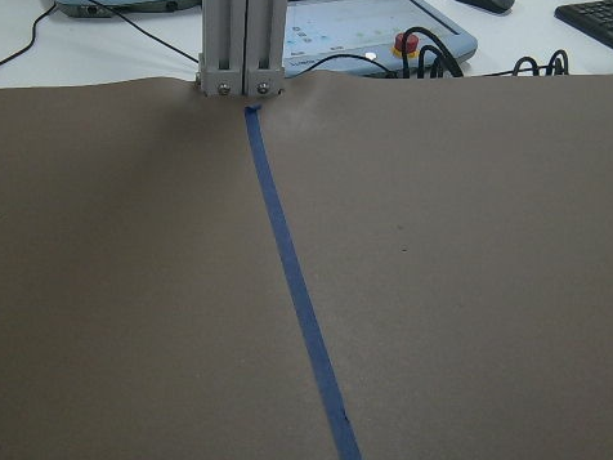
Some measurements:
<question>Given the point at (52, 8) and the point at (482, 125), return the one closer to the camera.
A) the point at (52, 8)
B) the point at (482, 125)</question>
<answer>B</answer>
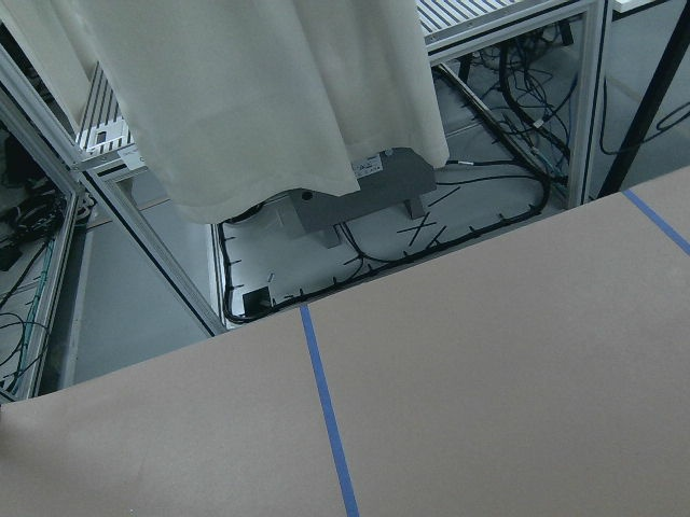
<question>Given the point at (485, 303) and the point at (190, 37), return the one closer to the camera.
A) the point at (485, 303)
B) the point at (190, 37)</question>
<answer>A</answer>
